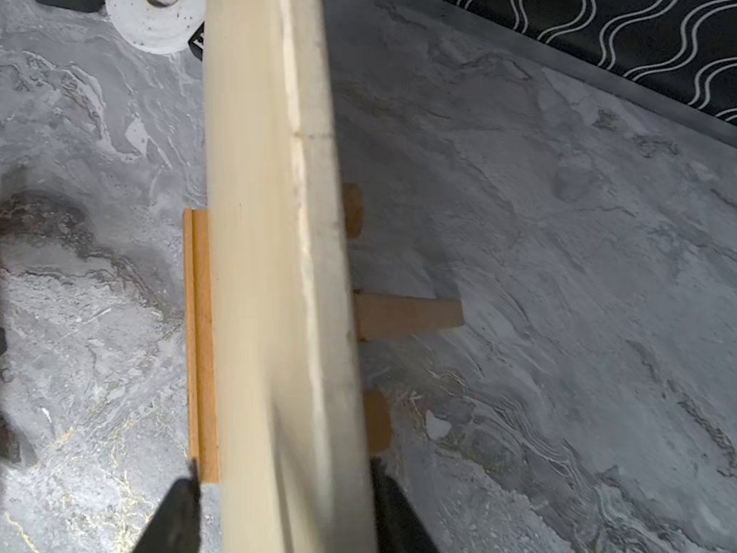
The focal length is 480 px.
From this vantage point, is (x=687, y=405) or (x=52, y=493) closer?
(x=52, y=493)

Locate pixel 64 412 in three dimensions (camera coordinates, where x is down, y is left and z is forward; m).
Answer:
(0.109, 0.260, 0.377)

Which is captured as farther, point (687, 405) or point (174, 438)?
point (687, 405)

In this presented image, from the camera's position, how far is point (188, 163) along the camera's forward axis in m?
0.410

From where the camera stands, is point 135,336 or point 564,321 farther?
point 564,321

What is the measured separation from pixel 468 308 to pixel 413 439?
0.109 meters

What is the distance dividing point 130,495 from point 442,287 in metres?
0.303

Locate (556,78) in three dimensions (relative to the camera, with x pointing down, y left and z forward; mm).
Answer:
(-168, -164, 452)

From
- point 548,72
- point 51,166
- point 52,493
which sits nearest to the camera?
point 52,493

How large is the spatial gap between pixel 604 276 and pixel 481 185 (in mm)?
119

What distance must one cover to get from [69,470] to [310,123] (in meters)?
0.417

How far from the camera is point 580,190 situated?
44.1cm

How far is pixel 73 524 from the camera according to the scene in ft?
1.210

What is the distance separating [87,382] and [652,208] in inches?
19.63

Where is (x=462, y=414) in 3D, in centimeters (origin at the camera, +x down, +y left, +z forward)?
(10.1, -7.0, 40.9)

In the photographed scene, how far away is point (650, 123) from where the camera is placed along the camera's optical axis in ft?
1.490

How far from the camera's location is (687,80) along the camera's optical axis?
17.84 inches

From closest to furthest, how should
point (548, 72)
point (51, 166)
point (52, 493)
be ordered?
point (52, 493) → point (51, 166) → point (548, 72)

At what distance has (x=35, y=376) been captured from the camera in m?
0.377

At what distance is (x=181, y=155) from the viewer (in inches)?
16.17

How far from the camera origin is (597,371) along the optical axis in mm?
423

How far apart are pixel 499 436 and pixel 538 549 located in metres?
0.078

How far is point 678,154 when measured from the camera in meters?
0.453
